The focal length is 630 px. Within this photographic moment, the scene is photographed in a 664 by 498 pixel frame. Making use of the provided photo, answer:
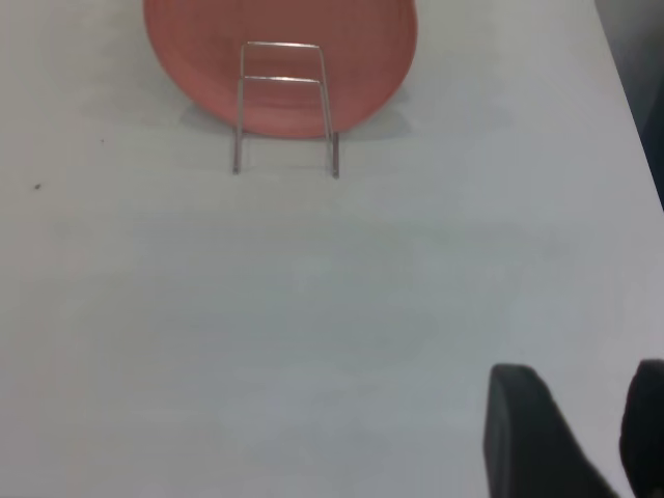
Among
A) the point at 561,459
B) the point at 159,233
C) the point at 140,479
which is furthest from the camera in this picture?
the point at 159,233

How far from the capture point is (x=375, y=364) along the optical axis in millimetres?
454

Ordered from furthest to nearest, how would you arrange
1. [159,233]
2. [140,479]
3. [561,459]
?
[159,233]
[140,479]
[561,459]

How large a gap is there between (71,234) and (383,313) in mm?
255

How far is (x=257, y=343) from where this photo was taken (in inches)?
18.10

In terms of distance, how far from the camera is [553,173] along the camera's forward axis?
0.550 m

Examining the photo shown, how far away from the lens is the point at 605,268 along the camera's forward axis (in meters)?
0.501

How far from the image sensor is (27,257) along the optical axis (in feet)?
1.618

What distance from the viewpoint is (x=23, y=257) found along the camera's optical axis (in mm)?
493

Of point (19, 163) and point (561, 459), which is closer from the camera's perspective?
point (561, 459)

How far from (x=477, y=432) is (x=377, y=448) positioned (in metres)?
0.070

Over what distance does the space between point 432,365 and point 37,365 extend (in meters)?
0.279

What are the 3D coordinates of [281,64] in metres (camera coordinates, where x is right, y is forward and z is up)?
(-0.037, 0.532, 0.159)

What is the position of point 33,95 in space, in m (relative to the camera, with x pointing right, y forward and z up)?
(-0.267, 0.581, 0.145)

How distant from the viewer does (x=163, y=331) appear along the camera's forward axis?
0.463 meters

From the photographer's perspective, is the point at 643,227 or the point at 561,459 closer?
the point at 561,459

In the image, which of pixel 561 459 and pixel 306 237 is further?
pixel 306 237

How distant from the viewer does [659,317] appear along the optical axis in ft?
1.574

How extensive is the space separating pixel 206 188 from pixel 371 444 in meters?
0.250

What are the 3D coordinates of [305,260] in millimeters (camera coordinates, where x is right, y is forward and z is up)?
(-16, 497, -5)

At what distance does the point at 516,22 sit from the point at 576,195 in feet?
0.726

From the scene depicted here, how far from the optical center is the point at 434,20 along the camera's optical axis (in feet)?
2.138
